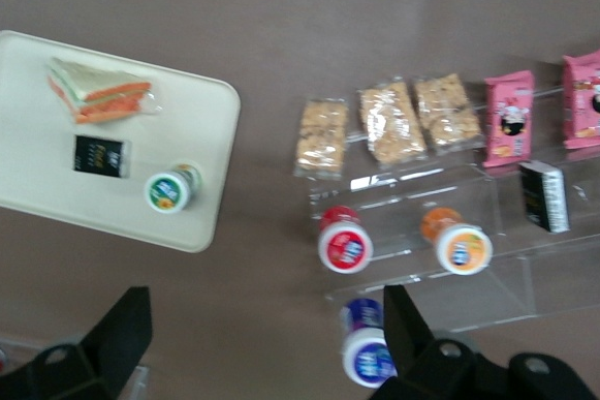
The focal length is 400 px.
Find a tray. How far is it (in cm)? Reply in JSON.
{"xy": [23, 183], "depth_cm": 61.2}
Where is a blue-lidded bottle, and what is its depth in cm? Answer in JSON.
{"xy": [367, 350], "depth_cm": 38.1}
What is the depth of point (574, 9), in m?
0.545
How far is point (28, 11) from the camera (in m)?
0.576
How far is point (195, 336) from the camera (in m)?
0.641
